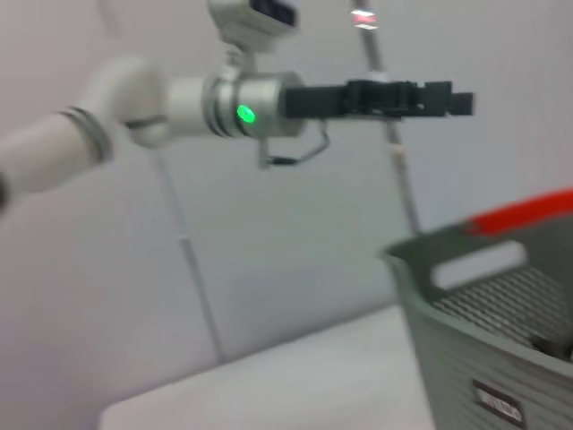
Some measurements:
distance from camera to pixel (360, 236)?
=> Roughly 96.6 cm from the viewpoint.
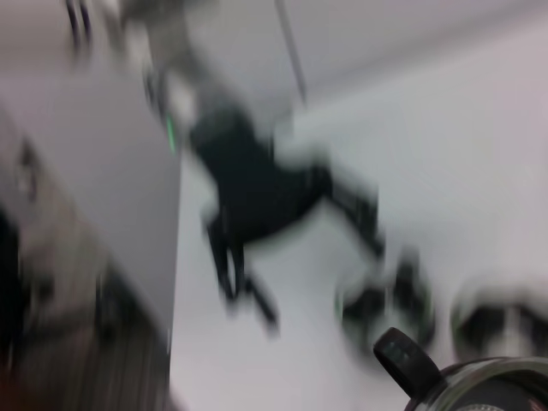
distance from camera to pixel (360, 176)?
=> Roughly 59.9 cm from the viewpoint.
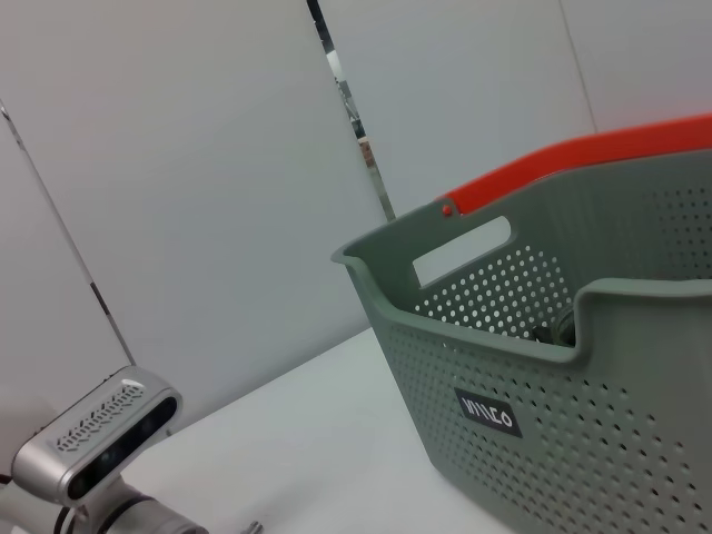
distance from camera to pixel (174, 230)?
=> Roughly 86.6 cm from the viewpoint.
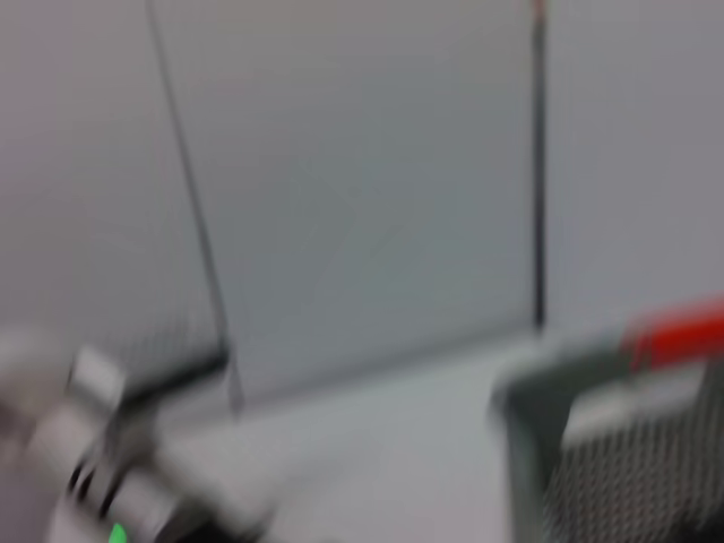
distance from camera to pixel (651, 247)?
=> Roughly 65.2 cm from the viewpoint.
